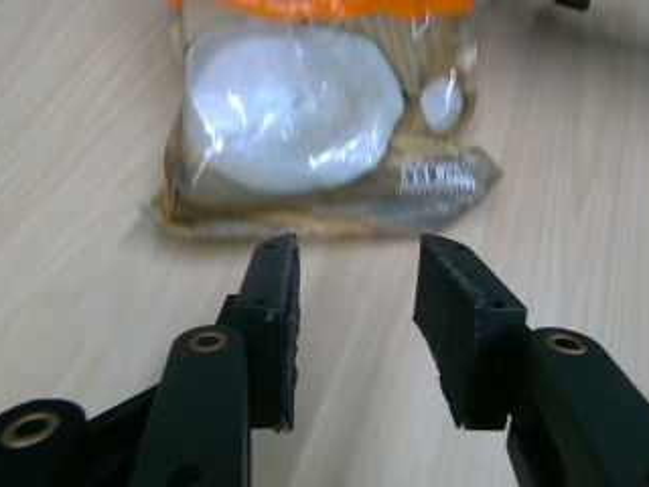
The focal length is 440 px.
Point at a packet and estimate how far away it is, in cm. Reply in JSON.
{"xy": [315, 149], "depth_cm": 16.8}
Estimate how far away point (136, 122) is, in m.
0.202
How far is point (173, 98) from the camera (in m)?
0.211
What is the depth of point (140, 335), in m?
0.154
